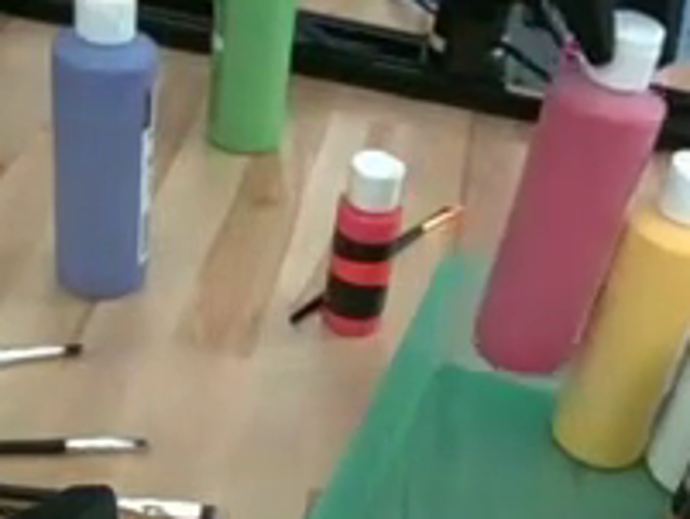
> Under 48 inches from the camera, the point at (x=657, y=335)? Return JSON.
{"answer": true}
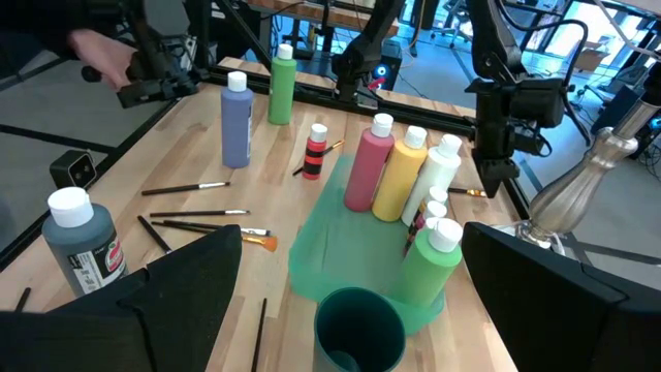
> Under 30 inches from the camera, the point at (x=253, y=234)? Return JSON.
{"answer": true}
